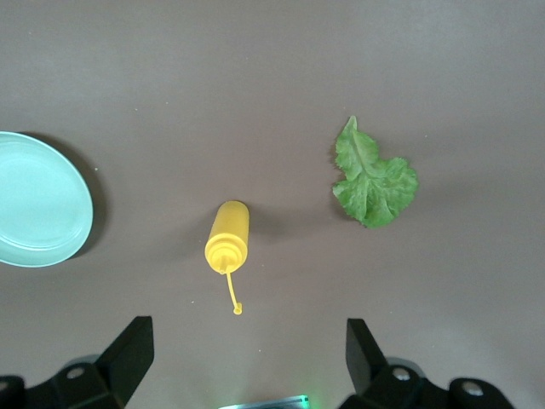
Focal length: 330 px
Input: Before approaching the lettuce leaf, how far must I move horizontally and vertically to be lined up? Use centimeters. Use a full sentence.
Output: Getting the TCP in line with the lettuce leaf takes 17 cm right and 5 cm up.
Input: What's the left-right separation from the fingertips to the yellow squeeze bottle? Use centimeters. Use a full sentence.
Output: The arm's lateral step to align the jaws with the yellow squeeze bottle is 4 cm left.
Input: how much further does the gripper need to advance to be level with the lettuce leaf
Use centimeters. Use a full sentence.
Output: Projected onto the approach axis, the distance from the fingertips to the lettuce leaf comes to 33 cm.
